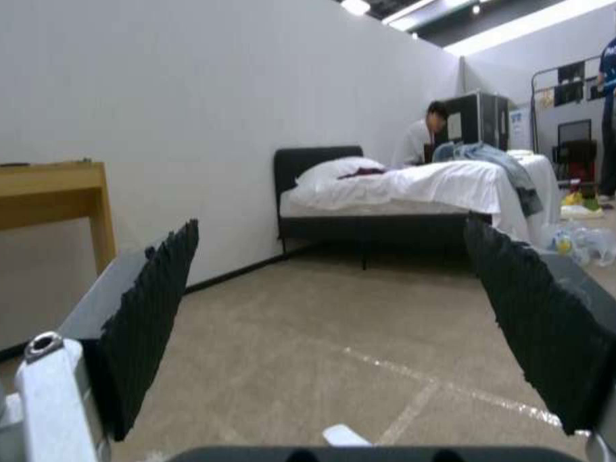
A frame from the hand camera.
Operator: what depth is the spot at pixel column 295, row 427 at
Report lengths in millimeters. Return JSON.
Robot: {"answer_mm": 1040}
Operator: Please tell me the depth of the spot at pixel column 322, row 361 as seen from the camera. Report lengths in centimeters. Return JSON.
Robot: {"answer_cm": 139.8}
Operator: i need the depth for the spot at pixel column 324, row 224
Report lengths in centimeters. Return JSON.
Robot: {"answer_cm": 283.2}
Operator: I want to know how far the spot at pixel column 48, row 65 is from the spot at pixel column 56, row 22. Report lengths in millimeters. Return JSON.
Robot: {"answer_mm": 215}
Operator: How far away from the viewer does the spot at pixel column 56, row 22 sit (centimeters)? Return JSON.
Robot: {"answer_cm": 201.2}
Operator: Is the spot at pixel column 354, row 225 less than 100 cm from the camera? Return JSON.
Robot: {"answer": false}
